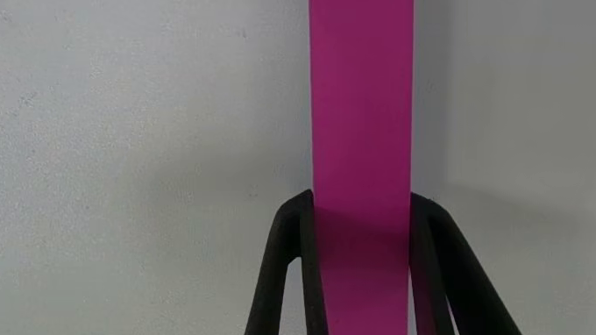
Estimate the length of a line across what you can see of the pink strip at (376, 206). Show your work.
Actual span ≈ 1.9 cm
Edge pixels: (314, 206), (410, 206)
Apparent span = 410 − 314 = 96 px
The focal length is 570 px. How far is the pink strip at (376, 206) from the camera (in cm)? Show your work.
Distance = focal length × actual span ÷ apparent span = 570 × 1.9 ÷ 96 = 11.3 cm
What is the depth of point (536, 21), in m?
0.120
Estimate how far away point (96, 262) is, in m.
0.130
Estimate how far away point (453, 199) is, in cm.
12.9
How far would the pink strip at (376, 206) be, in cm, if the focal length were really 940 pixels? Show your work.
Distance = focal length × actual span ÷ apparent span = 940 × 1.9 ÷ 96 = 18.6 cm
